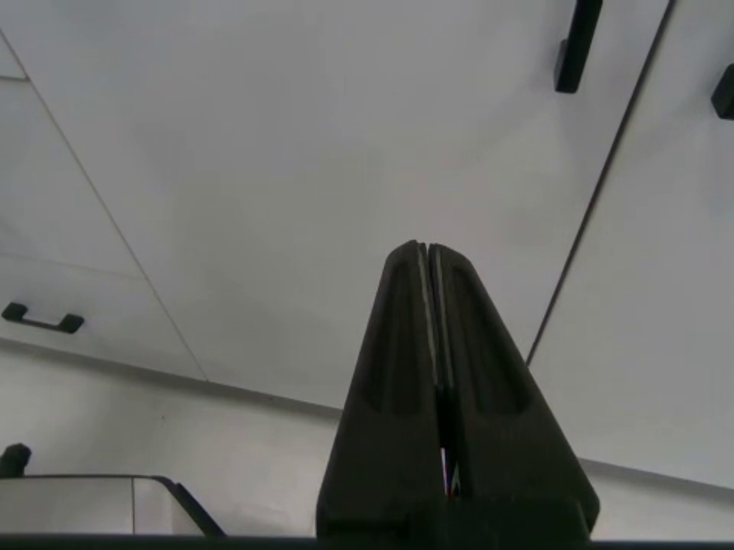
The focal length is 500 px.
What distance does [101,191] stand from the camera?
413 millimetres

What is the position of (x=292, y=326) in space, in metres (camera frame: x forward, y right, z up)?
(0.504, -0.073, -0.051)

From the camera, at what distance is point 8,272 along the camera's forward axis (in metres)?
0.565

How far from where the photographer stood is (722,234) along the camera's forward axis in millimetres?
303

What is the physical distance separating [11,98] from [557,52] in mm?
363

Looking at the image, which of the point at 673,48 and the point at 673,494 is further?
the point at 673,494

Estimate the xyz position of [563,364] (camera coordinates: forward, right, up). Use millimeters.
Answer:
(452, 181, -82)

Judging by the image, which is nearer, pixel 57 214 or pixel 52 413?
pixel 57 214

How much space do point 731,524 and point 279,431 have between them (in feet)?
1.955

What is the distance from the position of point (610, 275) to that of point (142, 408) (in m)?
0.658

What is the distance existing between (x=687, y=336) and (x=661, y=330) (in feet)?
0.067

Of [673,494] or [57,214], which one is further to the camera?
[673,494]

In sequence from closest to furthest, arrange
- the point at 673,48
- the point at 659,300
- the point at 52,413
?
1. the point at 673,48
2. the point at 659,300
3. the point at 52,413

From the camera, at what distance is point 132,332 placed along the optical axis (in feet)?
1.980

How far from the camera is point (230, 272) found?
46.0 centimetres

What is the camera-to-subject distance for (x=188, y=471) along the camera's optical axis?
67.5 centimetres

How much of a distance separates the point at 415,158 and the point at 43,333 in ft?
1.968

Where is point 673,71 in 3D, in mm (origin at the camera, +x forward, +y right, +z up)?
(237, 151, 100)

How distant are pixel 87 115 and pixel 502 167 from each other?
0.284m

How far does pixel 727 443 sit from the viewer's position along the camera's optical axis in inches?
19.31

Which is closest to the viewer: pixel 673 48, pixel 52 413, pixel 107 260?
pixel 673 48

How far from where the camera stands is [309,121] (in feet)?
1.025

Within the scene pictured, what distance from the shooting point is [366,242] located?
38.5 centimetres
